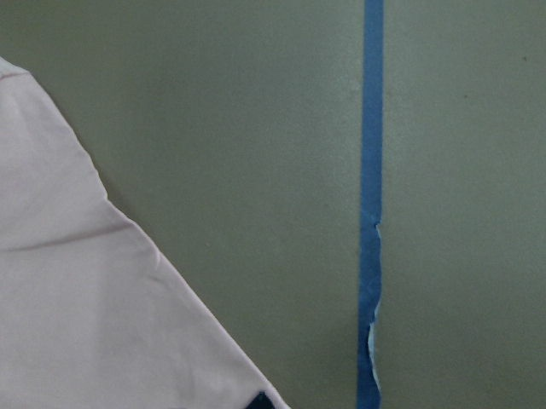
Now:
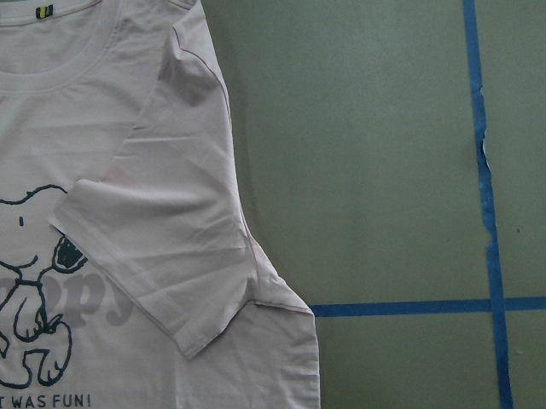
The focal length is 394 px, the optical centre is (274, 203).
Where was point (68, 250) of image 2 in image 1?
out of view
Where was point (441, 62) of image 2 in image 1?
[317, 170]
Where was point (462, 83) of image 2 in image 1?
[349, 211]
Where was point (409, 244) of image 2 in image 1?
out of view
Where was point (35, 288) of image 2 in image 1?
out of view
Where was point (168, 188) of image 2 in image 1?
out of view
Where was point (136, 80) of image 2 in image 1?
out of view
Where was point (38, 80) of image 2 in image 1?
out of view
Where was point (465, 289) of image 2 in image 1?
out of view
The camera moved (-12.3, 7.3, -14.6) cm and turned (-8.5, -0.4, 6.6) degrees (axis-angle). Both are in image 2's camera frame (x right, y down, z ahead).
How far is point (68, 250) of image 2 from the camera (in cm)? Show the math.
In image 1: out of view, so can't triangulate
Depth ≈ 34.2 cm
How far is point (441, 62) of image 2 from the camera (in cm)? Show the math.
In image 1: (317, 170)
Lens distortion: small
With the camera's turn undone = (317, 170) rotated by (8.5, 0.4, -6.6) degrees = (313, 105)
Shift in x = 313 − 441 = -128 px
Pixels from centre = 313 − 274 = 39 px
Depth = (focal length × move right − pixels from centre × move ahead) ÷ shift = (394 × (-12.3) − 39 × (-14.6)) ÷ (-128) = (-4846.2 − (-569.4)) ÷ (-128) = -4276.8 ÷ (-128) = 33.4 cm
